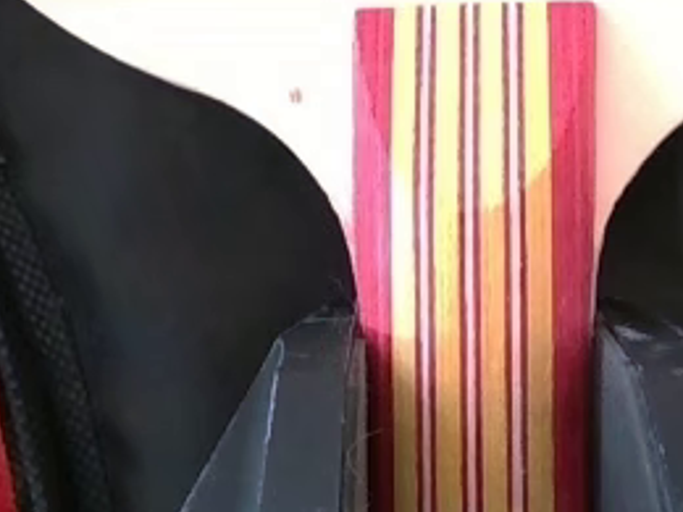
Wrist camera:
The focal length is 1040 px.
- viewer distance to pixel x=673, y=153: 12.1cm
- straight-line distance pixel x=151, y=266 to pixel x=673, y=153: 6.6cm
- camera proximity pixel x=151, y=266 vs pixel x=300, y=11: pixel x=300, y=11
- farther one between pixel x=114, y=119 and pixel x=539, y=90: pixel x=114, y=119
